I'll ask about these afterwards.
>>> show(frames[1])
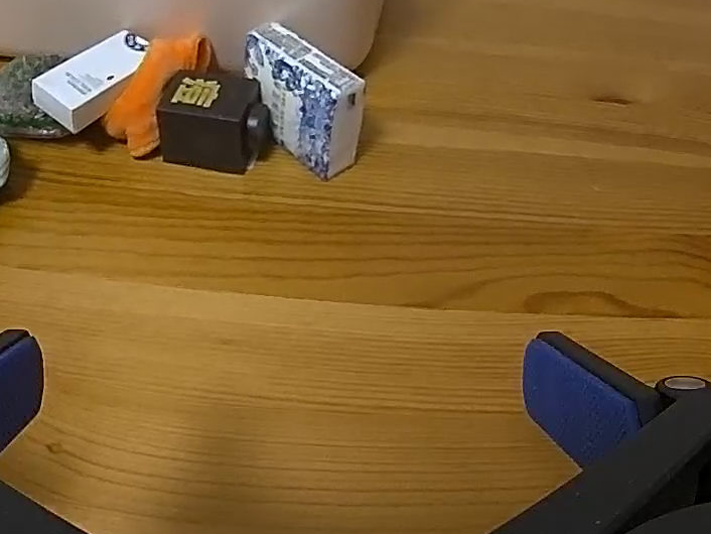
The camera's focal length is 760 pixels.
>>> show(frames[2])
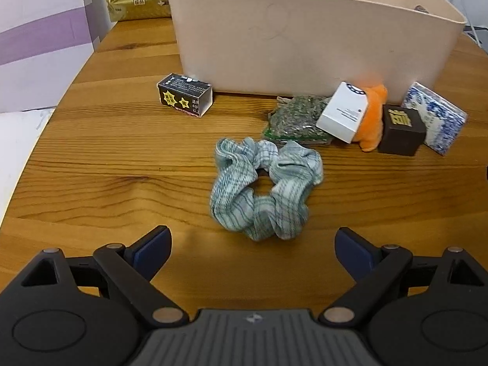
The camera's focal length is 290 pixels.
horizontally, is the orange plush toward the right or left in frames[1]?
Left.
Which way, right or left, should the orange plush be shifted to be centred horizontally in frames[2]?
Left.
